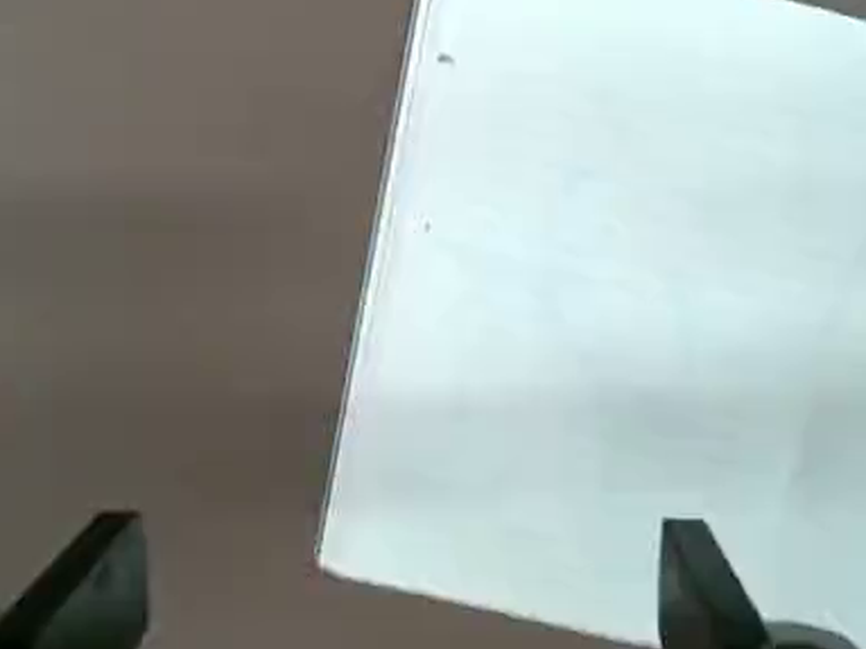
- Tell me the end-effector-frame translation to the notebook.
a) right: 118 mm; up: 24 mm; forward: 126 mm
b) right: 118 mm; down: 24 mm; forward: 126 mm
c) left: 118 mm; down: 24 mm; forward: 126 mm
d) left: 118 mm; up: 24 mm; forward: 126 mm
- a
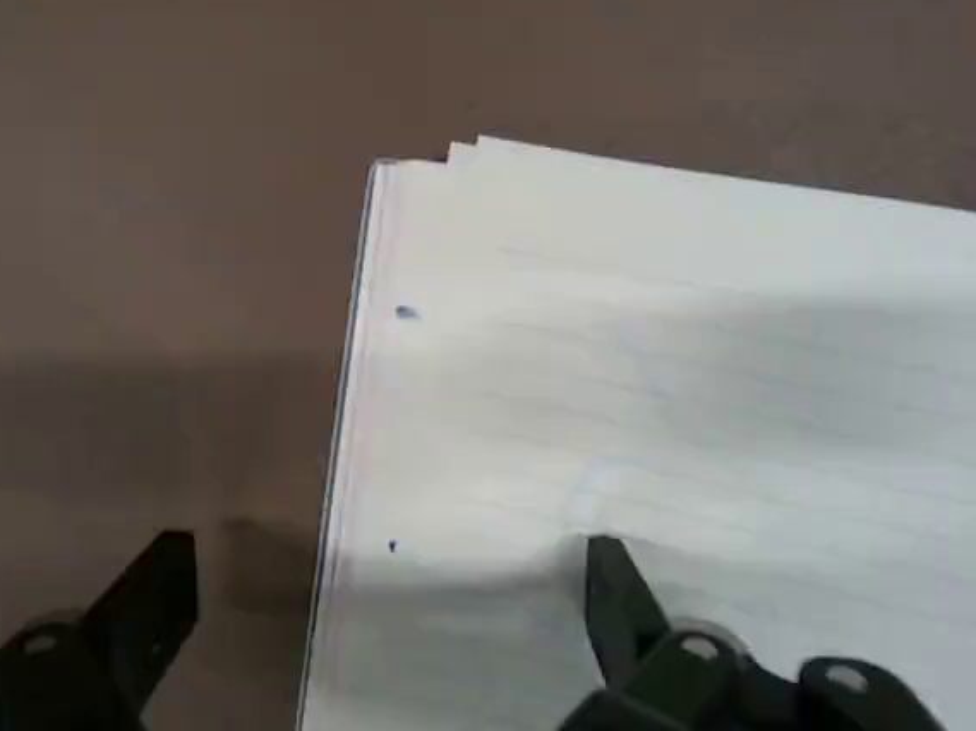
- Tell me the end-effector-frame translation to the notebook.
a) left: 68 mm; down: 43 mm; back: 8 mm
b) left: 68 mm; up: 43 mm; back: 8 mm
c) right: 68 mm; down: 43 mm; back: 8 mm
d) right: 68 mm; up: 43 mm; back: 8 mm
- d
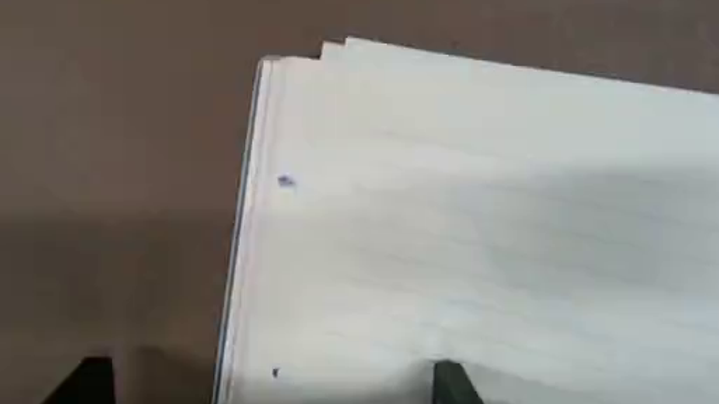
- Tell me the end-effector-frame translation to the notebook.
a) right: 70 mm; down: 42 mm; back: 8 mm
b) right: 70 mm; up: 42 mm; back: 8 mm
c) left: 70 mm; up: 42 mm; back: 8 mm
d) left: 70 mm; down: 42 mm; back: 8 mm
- b
